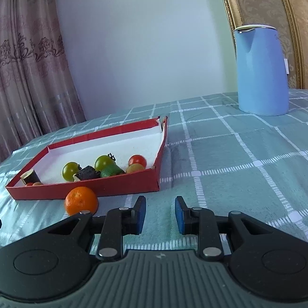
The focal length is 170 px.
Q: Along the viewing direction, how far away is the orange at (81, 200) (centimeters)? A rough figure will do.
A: 19 centimeters.
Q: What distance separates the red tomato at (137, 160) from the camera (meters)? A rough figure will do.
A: 0.26 meters.
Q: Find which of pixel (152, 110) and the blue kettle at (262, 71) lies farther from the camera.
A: Pixel (152, 110).
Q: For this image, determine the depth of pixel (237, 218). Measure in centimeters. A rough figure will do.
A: 8 centimeters.
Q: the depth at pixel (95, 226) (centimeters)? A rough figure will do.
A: 8 centimeters.
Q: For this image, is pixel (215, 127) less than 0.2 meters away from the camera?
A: No.
